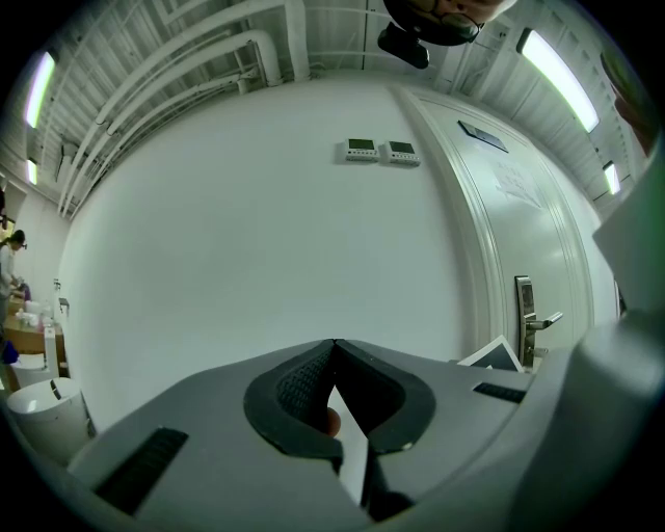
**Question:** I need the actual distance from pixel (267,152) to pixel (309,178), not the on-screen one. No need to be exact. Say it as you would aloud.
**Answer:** one hundred eighty-four millimetres

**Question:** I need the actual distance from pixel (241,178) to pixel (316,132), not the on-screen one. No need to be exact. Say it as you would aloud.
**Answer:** two hundred sixty-five millimetres

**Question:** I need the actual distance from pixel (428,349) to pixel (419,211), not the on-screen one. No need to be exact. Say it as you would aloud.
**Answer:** two hundred eighty-four millimetres

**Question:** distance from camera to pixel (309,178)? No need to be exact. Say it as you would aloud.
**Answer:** three hundred forty-two millimetres

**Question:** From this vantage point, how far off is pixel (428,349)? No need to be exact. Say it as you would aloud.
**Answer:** two hundred forty millimetres

